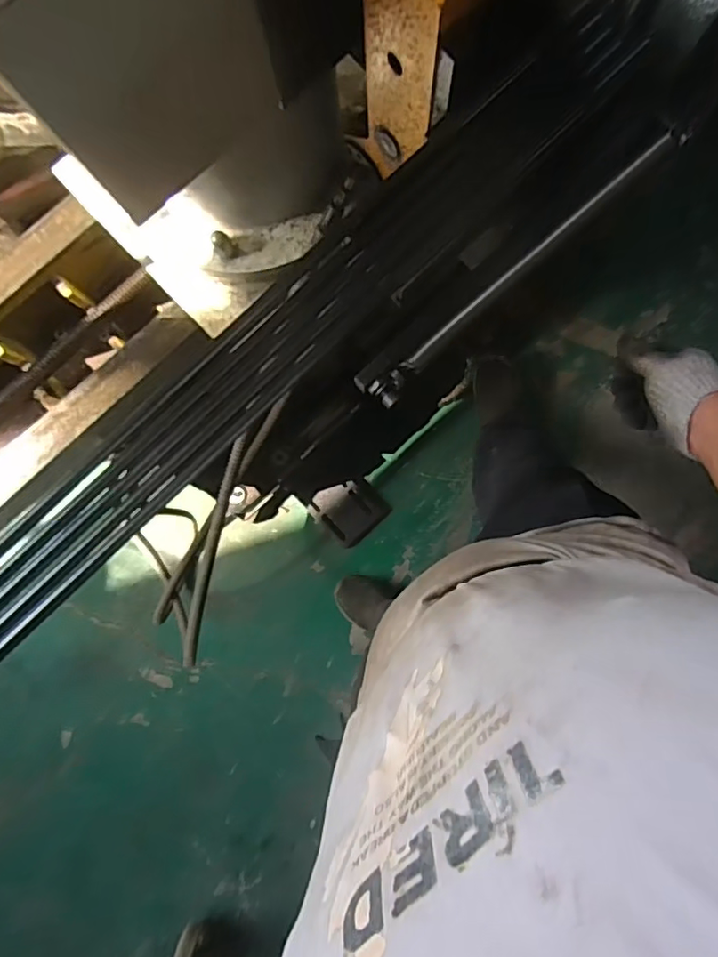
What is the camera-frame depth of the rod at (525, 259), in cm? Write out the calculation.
Edges: (370, 395), (667, 130)
Real size across the line of sight ~ 29.3 cm
Apparent size = sqrt((667 - 370)**2 + (395 - 130)**2) = 398 px
Focal length ~ 570 px
Depth = focal length * real size / apparent size = 570 * 29.3 / 398 = 42.0 cm
